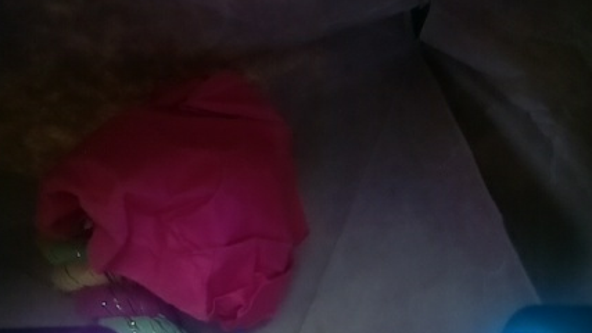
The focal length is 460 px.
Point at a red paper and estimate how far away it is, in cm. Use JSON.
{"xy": [183, 183], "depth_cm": 9.0}
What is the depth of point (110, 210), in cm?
8.5
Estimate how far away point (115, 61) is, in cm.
11.6
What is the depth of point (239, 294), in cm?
10.1
